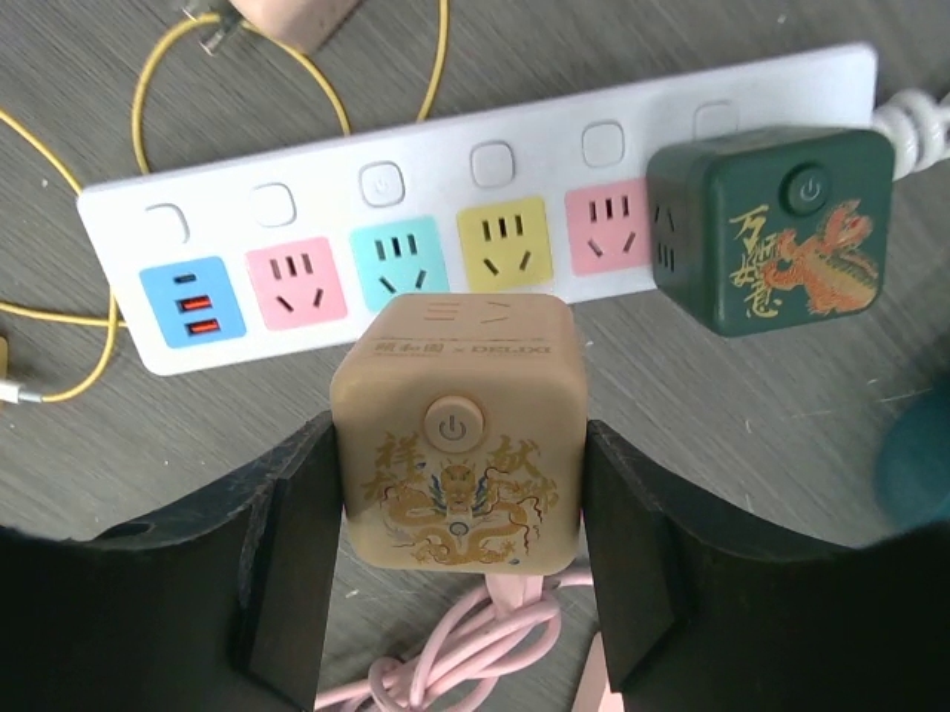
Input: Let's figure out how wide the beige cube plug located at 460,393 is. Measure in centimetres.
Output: 5.3 centimetres
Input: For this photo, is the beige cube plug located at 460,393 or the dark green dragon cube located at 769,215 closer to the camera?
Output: the beige cube plug
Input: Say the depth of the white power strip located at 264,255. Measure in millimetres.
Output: 223 millimetres
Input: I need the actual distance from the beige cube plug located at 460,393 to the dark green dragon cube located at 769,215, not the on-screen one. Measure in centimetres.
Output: 11.1 centimetres
